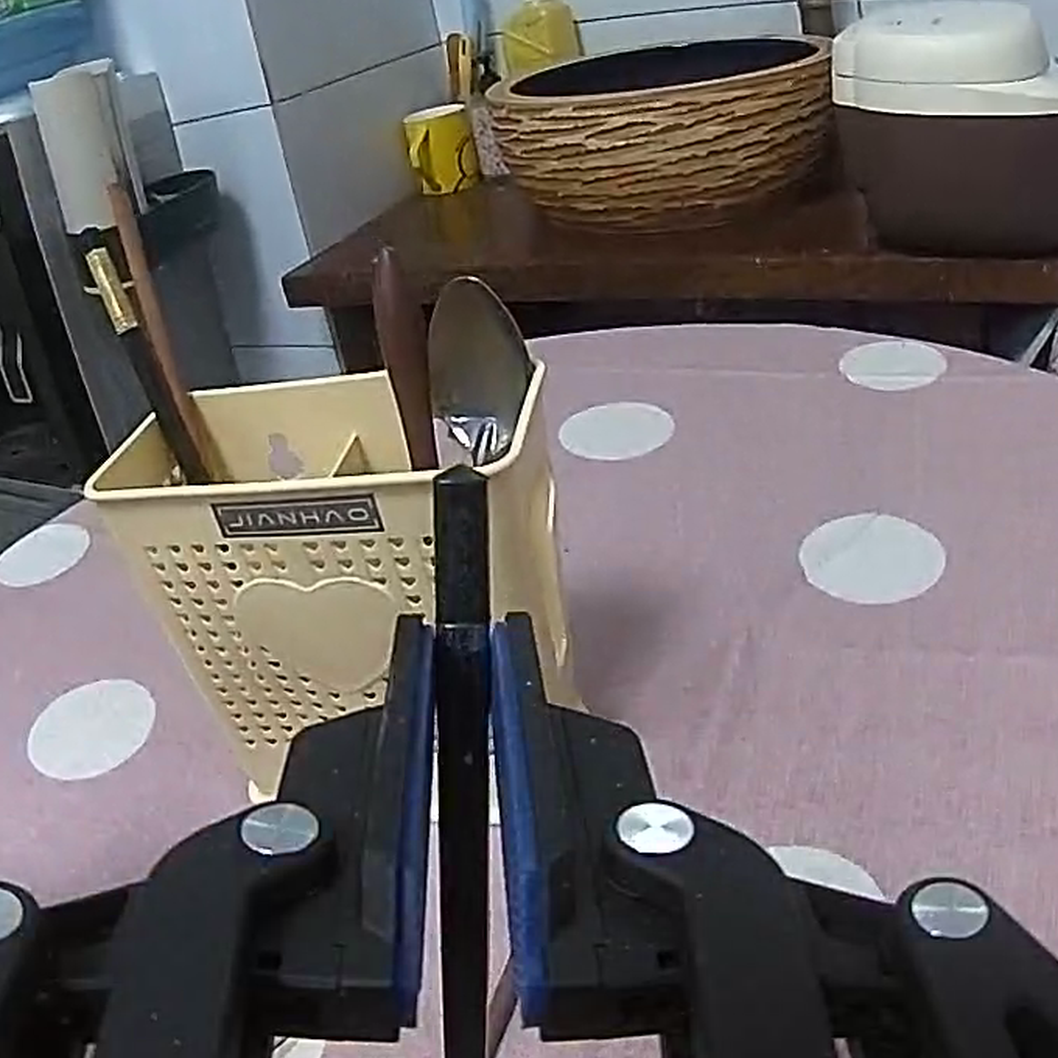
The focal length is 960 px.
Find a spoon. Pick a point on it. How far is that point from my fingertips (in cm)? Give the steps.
Where the fingertips would meet: pixel (467, 664), depth ~ 12.9 cm
Spoon: pixel (478, 355), depth ~ 30.1 cm
Forward = object depth - fingertip depth = 30.1 - 12.9 = 17.2 cm
Right of the fingertips ~ 0.5 cm
Down from the fingertips ~ -5.1 cm
Straight-line distance = sqrt(forward**2 + right**2 + down**2) = sqrt(17.2**2 + 0.5**2 + (-5.1)**2) = 17.9 cm
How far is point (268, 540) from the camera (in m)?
0.280
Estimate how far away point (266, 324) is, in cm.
117.2
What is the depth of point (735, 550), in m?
0.441
